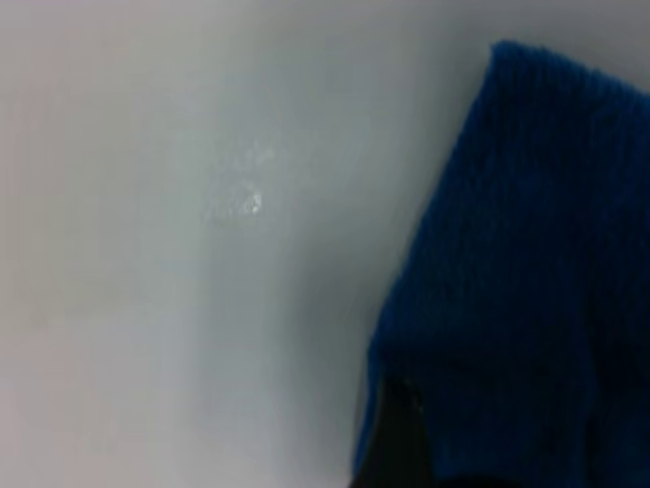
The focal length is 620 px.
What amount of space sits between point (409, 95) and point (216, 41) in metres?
0.042

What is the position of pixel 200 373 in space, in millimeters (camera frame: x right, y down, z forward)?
(-28, 29, 144)

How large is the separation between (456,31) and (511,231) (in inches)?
1.71

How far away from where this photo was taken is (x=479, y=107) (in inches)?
5.12

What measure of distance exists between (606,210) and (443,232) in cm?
3.3

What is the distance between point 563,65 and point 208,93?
0.073 metres

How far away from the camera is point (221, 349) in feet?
0.469

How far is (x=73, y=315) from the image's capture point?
139 millimetres

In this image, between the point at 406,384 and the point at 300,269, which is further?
the point at 300,269

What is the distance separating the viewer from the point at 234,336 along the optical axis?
0.142m

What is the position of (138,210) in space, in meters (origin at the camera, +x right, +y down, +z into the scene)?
(-0.039, -0.008, 0.135)

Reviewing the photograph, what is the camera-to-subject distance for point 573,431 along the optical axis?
0.136m

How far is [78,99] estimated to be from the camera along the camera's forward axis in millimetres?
130

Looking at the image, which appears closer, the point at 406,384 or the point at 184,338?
the point at 406,384

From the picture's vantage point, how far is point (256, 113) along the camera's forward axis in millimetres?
132

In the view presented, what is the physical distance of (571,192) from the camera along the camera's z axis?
0.129m

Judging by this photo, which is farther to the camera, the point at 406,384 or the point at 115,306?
the point at 115,306

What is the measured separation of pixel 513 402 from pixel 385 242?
45mm

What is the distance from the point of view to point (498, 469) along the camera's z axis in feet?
0.457

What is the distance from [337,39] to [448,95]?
0.086ft

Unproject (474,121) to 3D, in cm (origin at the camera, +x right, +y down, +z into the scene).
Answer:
(3.3, -2.7, 13.0)
